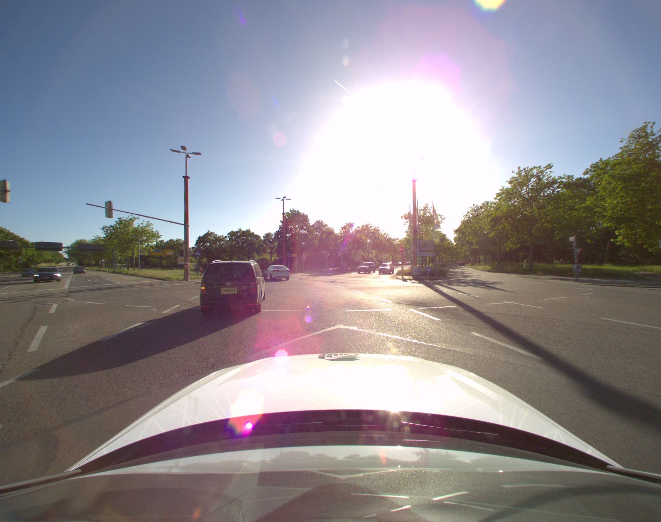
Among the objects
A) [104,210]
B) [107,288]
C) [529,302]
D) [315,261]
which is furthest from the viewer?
[315,261]

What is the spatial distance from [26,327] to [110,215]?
48.6 feet

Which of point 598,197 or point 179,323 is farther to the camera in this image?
point 598,197

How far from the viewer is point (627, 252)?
3875 cm

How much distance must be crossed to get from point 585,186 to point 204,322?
55812 mm

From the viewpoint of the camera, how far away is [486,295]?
34.2 ft

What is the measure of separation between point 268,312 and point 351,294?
178 inches

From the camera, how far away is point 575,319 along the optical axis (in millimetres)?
5751

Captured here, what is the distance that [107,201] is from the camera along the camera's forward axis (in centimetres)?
1763

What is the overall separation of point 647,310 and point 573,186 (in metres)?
47.8

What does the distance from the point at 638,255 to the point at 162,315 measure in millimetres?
56255

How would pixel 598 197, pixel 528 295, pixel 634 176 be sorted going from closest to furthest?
pixel 528 295 < pixel 634 176 < pixel 598 197

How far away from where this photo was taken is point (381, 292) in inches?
461

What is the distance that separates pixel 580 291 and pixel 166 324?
53.8ft

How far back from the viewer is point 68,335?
5.44 metres

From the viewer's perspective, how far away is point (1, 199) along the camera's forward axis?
44.1 ft

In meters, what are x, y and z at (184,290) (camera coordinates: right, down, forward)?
(-8.56, 1.76, 14.06)

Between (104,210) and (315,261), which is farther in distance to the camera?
(315,261)

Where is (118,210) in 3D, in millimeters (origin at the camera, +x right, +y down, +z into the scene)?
(-15820, -3567, 18056)

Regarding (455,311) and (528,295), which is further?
(528,295)

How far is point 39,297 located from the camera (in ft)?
40.5

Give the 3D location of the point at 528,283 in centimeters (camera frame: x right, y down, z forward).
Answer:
(1305, 157, 1674)

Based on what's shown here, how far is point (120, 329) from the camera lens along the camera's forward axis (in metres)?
5.84
